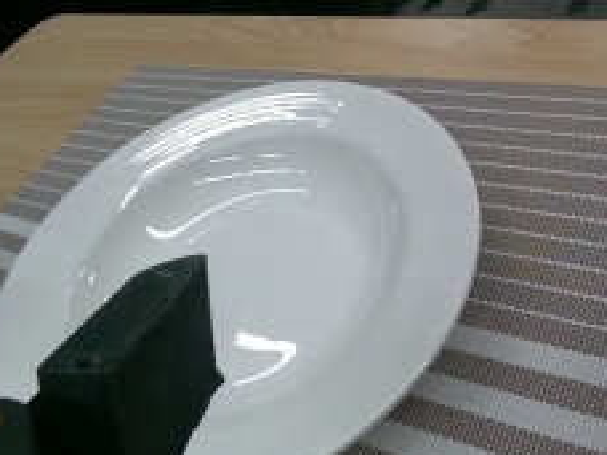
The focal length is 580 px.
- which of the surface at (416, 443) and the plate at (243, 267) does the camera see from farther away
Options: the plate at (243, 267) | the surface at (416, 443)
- the plate at (243, 267)
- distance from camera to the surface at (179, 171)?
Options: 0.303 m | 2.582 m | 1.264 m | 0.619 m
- 0.303 m
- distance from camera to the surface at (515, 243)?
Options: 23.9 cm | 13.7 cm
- 23.9 cm
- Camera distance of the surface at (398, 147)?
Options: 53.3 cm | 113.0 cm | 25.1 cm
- 25.1 cm
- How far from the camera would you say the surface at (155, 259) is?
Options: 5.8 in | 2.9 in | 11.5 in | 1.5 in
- 11.5 in
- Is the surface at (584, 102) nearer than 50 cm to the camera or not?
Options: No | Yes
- Yes
